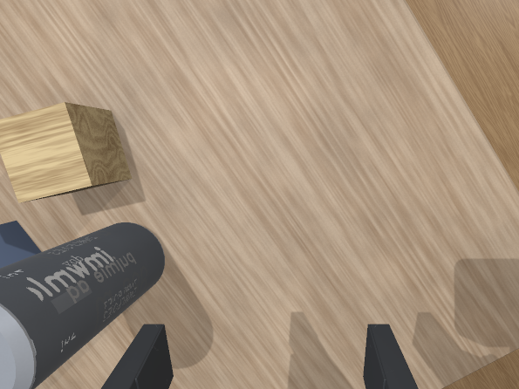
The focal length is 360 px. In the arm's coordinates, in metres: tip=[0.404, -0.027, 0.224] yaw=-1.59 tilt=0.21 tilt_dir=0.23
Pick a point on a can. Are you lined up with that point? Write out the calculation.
Can: at (54, 308)
Where the gripper would land: (289, 249)
Gap right in the image ~ -0.092 m
Gap up in the image ~ 0.006 m (measured parallel to the ground, though from here the point appears below the landing spot)
Image right, in the arm's axes = (cos(yaw), sin(yaw)) = (cos(-1.59), sin(-1.59)) = (-0.019, -1.000)
Image up, in the arm's axes = (-sin(yaw), cos(yaw)) = (1.000, -0.019)
Move = gap right * image right + gap up * image up = -0.092 * (-0.019, -1.000) + 0.006 * (1.000, -0.019) = (0.008, 0.092) m
Target = tip + move = (0.404, -0.027) + (0.008, 0.092) = (0.412, 0.065) m
Length of the move = sqrt(0.008**2 + 0.092**2) = 0.092 m
Lined up (within 0.02 m)? 0.092 >= 0.02, so no
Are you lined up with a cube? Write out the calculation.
Cube: at (60, 150)
Where the gripper would land: (289, 249)
Gap right in the image ~ -0.126 m
Gap up in the image ~ 0.072 m
Image right, in the arm's axes = (cos(yaw), sin(yaw)) = (cos(-1.59), sin(-1.59)) = (-0.019, -1.000)
Image up, in the arm's axes = (-sin(yaw), cos(yaw)) = (1.000, -0.019)
Move = gap right * image right + gap up * image up = -0.126 * (-0.019, -1.000) + 0.072 * (1.000, -0.019) = (0.074, 0.125) m
Target = tip + move = (0.404, -0.027) + (0.074, 0.125) = (0.478, 0.098) m
Length of the move = sqrt(0.074**2 + 0.125**2) = 0.145 m
Lined up (within 0.02 m)? 0.145 >= 0.02, so no
